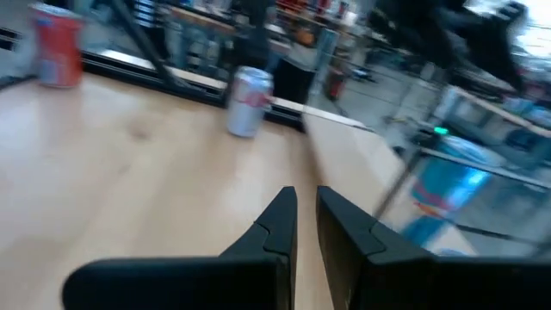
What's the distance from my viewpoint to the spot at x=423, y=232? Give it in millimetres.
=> 301 millimetres
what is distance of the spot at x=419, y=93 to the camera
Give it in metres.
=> 3.993 metres
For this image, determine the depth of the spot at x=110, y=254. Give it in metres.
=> 0.261 metres
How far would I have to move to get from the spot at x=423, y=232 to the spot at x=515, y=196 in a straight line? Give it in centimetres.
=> 364.3 centimetres
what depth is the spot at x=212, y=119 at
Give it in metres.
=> 0.573 metres
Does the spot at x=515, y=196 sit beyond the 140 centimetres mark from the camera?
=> yes
